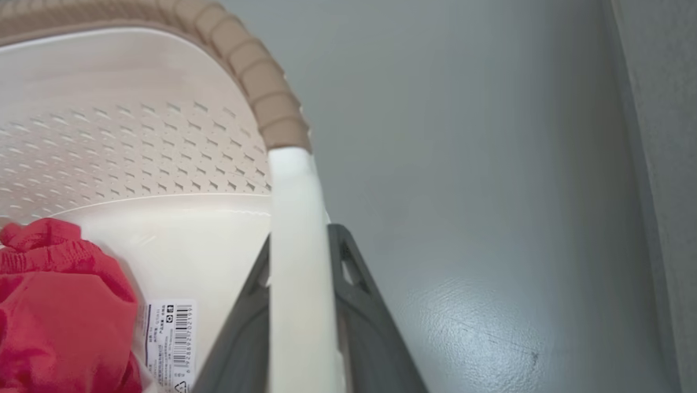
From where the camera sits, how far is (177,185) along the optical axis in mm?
215

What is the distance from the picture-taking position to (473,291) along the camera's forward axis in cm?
39.0

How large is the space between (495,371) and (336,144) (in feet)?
0.920

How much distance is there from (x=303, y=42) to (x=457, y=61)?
0.646 ft

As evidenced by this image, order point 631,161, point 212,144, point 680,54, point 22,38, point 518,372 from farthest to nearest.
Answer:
point 631,161, point 518,372, point 680,54, point 212,144, point 22,38

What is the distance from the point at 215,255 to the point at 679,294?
11.34 inches

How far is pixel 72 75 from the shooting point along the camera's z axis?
14.9 cm

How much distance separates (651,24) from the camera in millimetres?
304

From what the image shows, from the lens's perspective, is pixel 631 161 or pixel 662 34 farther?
pixel 631 161

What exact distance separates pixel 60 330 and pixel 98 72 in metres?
0.121

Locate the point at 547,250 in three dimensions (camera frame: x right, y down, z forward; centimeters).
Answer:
(18.6, 5.1, 39.3)

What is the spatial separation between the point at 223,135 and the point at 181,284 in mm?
97

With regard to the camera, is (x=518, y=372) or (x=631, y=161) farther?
(x=631, y=161)

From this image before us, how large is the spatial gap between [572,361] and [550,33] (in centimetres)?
34.8

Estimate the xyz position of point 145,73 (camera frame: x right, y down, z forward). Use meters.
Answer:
(-0.083, -0.051, 0.149)

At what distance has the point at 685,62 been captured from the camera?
26.7cm

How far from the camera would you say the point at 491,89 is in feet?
1.505

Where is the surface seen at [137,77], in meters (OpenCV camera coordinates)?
(-0.088, -0.050, 0.151)

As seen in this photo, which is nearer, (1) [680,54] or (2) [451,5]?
(1) [680,54]

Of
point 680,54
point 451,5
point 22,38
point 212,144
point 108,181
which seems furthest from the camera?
point 451,5

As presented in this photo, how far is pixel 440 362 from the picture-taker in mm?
373

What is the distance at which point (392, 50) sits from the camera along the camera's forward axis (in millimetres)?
494

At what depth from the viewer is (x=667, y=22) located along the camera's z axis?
0.937ft
